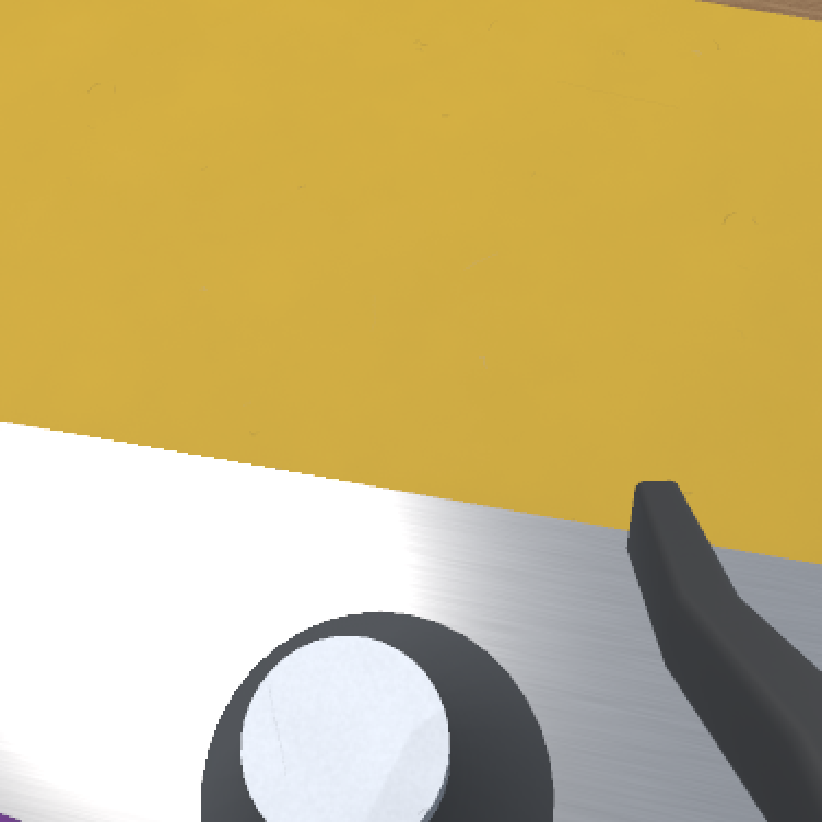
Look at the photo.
In end-effector terms, how much left/right and up/down until the tool tip points at the bottle? Use inches. No need to be exact.
Right 1 inch, down 1 inch
How far are you from point 326,506? Measure from the fingertips. Use inches. No need to be exact.
About 9 inches
How should I move, left or right, to get my gripper in line with point 103,178?
Left
how far do I still have to push forward to be even with point 103,178
Use inches. No need to be exact.
About 13 inches
